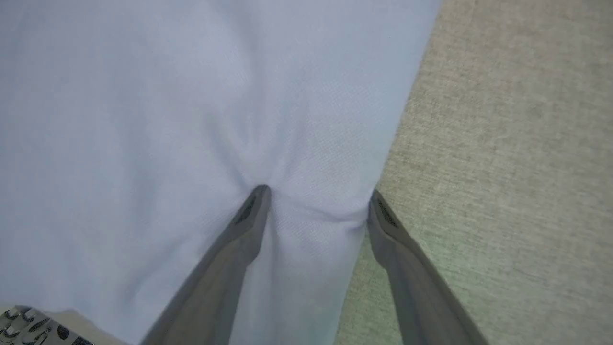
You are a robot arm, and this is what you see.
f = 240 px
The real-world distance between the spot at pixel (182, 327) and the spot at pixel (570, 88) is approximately 163 mm.
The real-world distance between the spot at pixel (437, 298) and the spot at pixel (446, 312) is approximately 4 mm.
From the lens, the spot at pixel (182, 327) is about 52 mm away.
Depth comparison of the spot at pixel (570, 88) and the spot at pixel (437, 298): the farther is the spot at pixel (570, 88).
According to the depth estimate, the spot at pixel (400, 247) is 75 mm from the camera.
